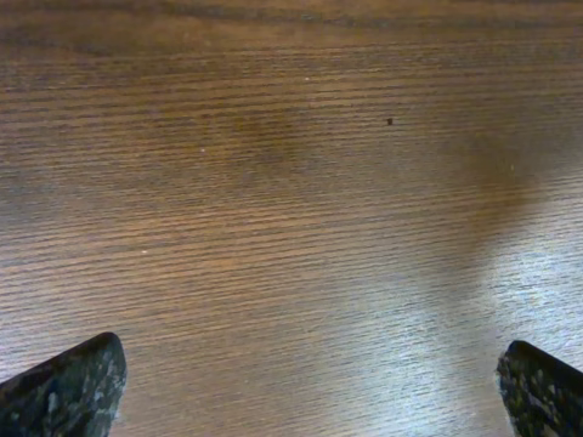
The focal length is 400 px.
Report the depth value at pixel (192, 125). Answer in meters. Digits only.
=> 0.135
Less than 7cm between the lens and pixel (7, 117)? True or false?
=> false
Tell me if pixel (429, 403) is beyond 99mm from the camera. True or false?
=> true
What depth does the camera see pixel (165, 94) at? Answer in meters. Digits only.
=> 0.131
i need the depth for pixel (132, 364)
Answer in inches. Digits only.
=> 6.0
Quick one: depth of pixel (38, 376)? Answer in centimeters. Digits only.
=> 7.2
